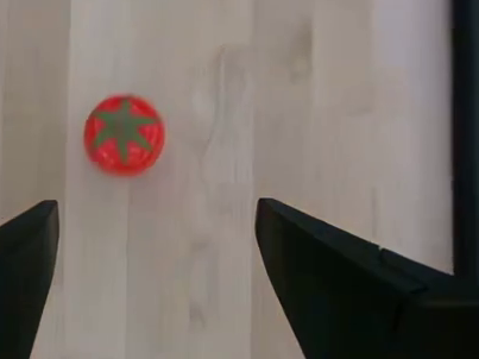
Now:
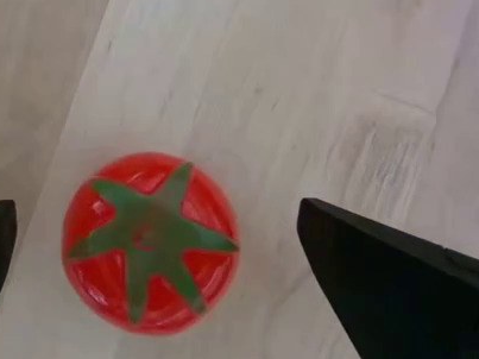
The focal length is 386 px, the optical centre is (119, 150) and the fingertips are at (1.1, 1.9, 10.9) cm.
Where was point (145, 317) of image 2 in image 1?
[129, 160]
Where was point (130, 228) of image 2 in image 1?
[113, 127]
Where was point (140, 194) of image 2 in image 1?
[116, 116]
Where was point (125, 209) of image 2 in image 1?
[109, 121]
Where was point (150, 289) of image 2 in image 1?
[128, 148]
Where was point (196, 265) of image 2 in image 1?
[144, 132]
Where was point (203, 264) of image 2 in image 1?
[147, 131]
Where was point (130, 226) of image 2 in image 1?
[113, 126]
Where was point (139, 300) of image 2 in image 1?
[125, 154]
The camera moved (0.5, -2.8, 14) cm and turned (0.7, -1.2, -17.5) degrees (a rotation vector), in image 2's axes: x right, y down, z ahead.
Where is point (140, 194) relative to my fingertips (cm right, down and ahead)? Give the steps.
In image 1: (116, 116)
Lens distortion: small
With the camera's turn undone = (116, 116) rotated by (-0.7, 1.2, 17.5) degrees = (134, 123)
Parallax in y = 123 − 194 = -71 px
Pixels from centre = 123 − 150 = -27 px
Depth = (focal length × move down − pixels from centre × move ahead) / parallax = (386 × (-2.8) − (-27) × 14) / (-71) = (-1080.8 − (-378)) / (-71) = -702.8 / (-71) = 9.9 cm
Right of the camera = (x − centre x) × depth / focal length = (140 − 119) × 9.9 / 386 = 0.5 cm
Down from the camera = (y − centre y) × depth / focal length = (194 − 150) × 9.9 / 386 = 1.1 cm
From the fingertips = (right, down, depth) − fingertips = (0.5, 1.1, 9.9) − (1.1, 1.9, 10.9) = (-0.6, -0.8, -1.0) cm
If I closed now, would that point be between the fingertips? maybe
